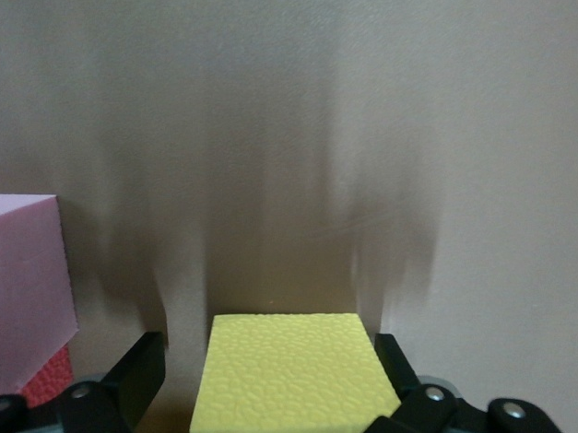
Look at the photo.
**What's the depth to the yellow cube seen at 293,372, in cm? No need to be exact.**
12 cm

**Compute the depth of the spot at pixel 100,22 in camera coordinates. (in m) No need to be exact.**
0.12 m

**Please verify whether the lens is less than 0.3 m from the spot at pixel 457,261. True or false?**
True

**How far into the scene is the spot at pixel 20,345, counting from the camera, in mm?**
118 mm

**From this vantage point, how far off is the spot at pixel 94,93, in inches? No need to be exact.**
5 in

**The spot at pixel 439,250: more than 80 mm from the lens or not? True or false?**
True

